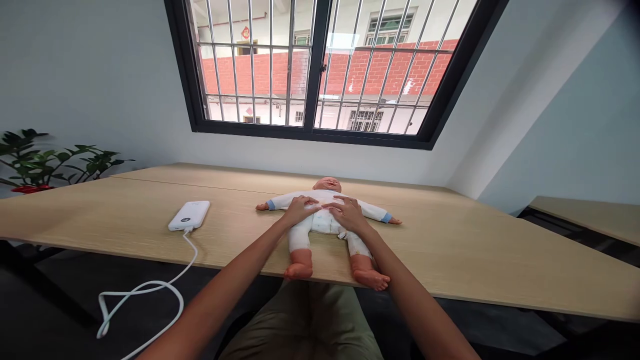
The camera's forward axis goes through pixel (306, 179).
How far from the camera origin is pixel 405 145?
3.256ft

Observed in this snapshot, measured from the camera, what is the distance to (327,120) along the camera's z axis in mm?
4369

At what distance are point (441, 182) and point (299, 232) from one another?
1.05 meters

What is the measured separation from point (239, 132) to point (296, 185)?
21.58 inches

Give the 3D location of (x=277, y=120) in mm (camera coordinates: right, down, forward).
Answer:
(-729, -1999, 4032)

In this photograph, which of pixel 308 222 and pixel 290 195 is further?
pixel 290 195

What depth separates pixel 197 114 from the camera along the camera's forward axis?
0.93 m

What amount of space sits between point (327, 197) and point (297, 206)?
0.14 meters

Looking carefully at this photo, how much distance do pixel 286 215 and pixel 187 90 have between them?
1.07 metres

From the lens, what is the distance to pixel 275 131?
2.876ft

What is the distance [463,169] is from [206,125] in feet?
5.01

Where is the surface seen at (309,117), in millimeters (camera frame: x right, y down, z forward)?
(20, -458, 889)

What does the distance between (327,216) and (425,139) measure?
907mm

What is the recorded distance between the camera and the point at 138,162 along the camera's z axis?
1.31 meters

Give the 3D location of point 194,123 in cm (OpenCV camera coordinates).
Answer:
(-67.5, -44.6, 95.0)

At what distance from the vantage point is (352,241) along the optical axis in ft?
1.24

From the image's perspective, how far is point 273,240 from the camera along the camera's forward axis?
13.36 inches

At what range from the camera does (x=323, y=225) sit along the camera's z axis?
414mm

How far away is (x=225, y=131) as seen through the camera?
940 millimetres
